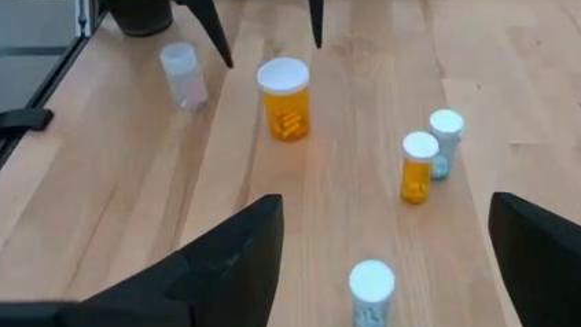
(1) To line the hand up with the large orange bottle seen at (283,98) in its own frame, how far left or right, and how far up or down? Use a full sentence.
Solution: The gripper should go 0.061 m to the left and 0.048 m down.
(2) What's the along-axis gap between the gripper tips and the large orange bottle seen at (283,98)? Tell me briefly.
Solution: Roughly 0.269 m.
